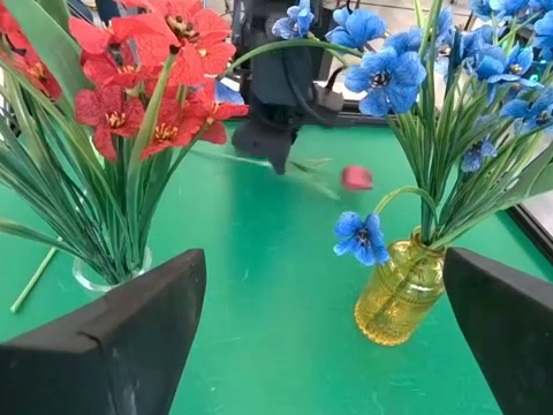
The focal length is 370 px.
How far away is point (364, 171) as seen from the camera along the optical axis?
58.0cm

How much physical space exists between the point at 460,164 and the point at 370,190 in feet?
1.045

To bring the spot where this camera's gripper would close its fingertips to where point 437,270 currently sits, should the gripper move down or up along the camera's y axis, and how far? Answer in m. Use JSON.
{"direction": "down", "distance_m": 0.033}

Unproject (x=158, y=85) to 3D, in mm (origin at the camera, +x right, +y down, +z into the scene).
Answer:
(-47, -48, 149)

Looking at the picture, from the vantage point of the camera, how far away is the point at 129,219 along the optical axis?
0.649ft

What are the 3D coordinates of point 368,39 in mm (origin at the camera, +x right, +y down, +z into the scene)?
(59, -107, 235)

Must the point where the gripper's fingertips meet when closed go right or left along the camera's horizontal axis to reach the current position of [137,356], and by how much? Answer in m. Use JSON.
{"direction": "left", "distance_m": 0.039}

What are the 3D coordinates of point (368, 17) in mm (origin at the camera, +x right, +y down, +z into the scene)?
(58, -119, 230)

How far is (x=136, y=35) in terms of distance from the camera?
0.144 metres

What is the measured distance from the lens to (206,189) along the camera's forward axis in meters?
0.515

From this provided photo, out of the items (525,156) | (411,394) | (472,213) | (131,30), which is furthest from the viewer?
(411,394)

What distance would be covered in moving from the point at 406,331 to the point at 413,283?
70 millimetres

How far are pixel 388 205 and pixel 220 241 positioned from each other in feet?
0.821

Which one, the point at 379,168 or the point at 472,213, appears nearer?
the point at 472,213

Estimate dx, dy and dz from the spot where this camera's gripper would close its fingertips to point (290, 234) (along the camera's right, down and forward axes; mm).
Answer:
(5, 16, 361)

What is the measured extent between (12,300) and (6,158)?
261mm

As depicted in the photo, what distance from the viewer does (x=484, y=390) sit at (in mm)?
346

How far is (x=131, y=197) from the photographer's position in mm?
187

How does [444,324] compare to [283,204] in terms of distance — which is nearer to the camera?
[444,324]

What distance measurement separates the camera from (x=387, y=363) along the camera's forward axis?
356 mm

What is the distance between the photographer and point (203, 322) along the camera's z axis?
0.367 m

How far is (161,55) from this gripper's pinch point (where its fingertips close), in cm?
10.6

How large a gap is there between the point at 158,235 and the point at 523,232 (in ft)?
1.655

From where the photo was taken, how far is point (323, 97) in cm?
44.1

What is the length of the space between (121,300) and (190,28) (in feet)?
0.404

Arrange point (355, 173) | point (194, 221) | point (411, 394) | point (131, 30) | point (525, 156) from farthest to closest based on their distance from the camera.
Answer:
point (355, 173) → point (194, 221) → point (411, 394) → point (525, 156) → point (131, 30)
